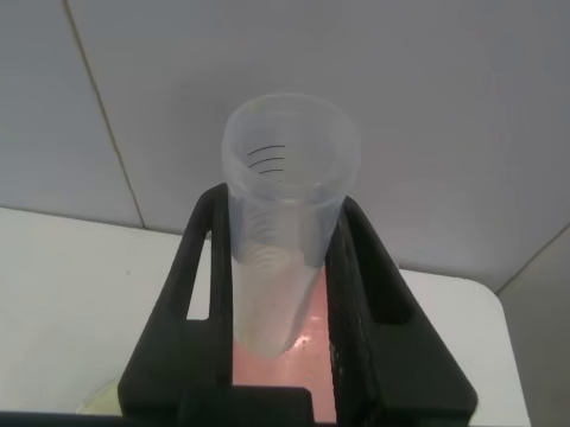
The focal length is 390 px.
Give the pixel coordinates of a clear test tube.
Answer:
(290,237)

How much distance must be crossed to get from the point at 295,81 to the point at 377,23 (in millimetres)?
63

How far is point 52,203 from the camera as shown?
1.387 ft

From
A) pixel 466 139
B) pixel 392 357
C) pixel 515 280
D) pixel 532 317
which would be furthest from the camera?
pixel 532 317

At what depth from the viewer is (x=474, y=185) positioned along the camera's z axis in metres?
0.33

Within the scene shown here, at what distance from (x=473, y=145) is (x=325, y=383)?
224mm

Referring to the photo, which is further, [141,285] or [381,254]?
[141,285]

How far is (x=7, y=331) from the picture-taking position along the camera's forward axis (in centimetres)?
34.6

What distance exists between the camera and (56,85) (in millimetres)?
295

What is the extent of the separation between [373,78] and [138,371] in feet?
0.80

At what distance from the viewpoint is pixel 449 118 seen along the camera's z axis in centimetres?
28.3

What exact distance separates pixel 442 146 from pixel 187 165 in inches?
8.39

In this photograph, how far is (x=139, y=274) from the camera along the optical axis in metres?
0.40

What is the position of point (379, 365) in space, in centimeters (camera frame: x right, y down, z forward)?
(1.7, 2.8, 7.3)

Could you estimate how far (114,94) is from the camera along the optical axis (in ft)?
0.97

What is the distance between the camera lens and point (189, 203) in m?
0.39

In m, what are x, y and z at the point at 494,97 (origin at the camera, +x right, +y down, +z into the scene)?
(0.136, -0.076, 0.267)

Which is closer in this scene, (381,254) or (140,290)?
(381,254)
